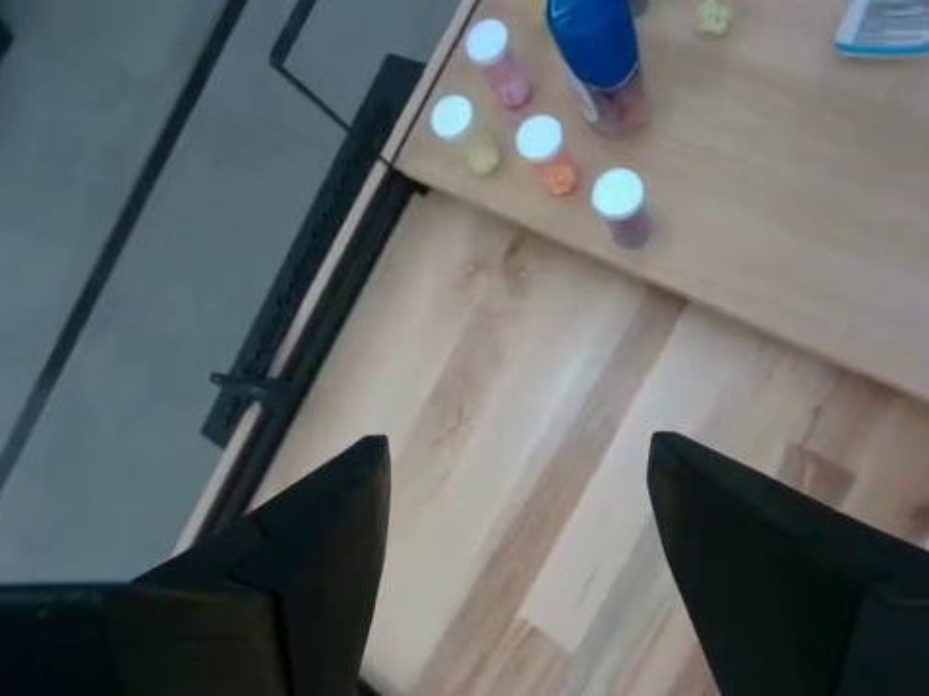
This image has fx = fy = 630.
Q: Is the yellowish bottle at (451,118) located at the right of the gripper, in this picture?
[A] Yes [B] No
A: [B]
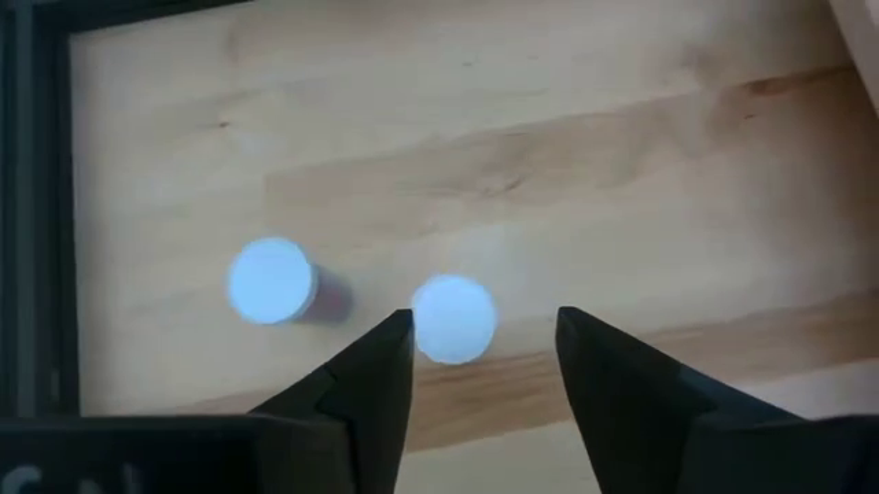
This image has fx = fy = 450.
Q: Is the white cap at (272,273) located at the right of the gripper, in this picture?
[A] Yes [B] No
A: [B]
